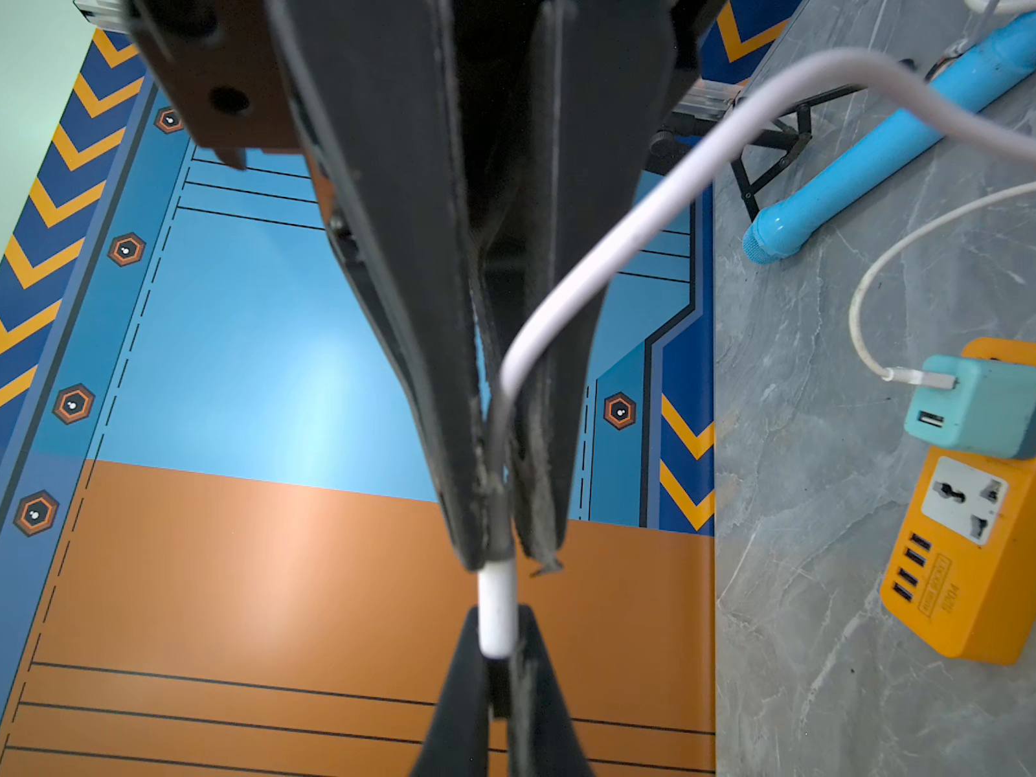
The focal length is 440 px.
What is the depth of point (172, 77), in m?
0.073
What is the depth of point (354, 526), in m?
0.517
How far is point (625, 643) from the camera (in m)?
0.513
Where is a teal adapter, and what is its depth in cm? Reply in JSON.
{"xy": [983, 416], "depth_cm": 19.8}
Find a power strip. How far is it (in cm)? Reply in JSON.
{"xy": [988, 527], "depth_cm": 22.1}
